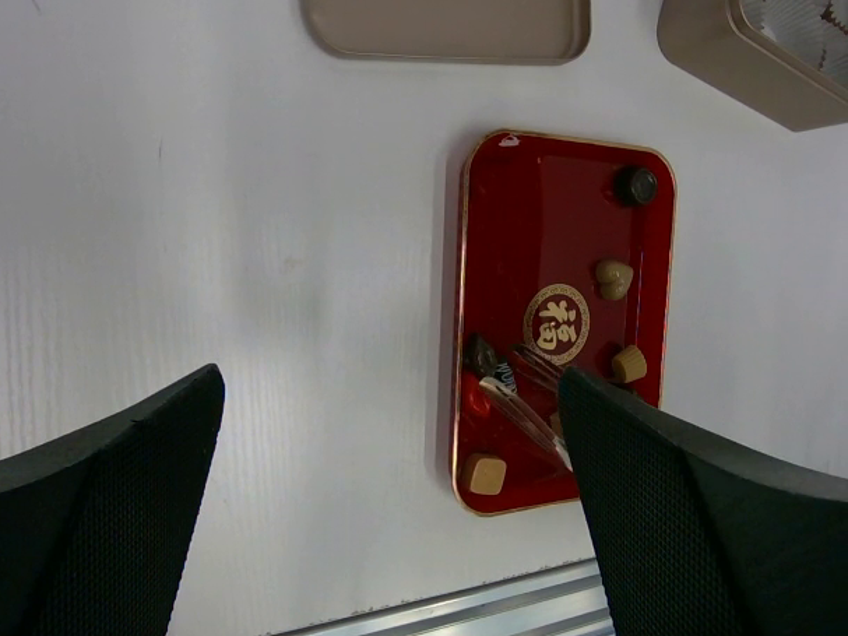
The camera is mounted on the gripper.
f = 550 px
Operator: How far to go forward till I'm level with the tray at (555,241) in inches?
Robot: About 7.4 inches.
Operator: quick check: the tray left or right of the tool tip
Robot: Right.
